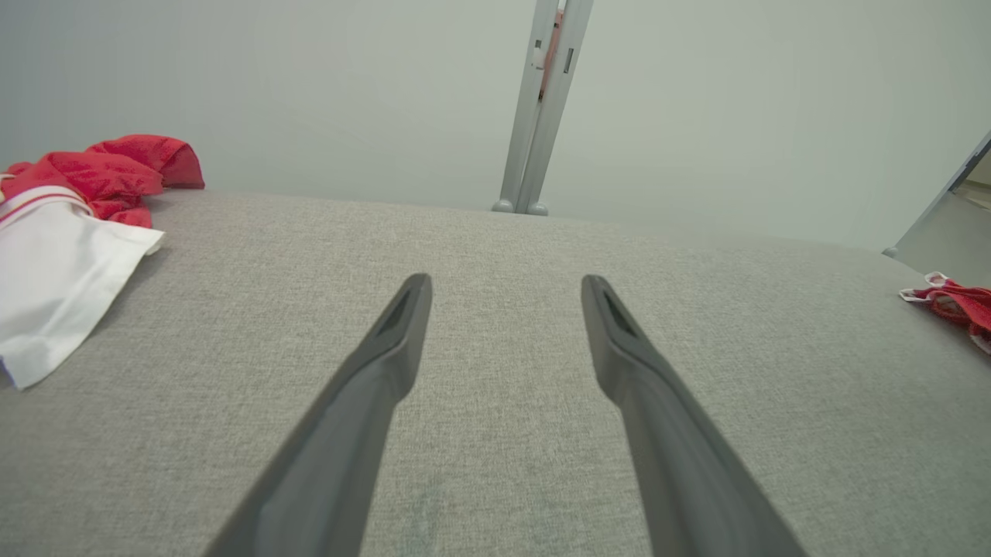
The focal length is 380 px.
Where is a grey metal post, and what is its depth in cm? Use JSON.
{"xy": [549, 109], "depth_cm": 61.8}
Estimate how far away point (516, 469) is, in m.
0.17
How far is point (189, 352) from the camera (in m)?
0.19
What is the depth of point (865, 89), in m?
0.67
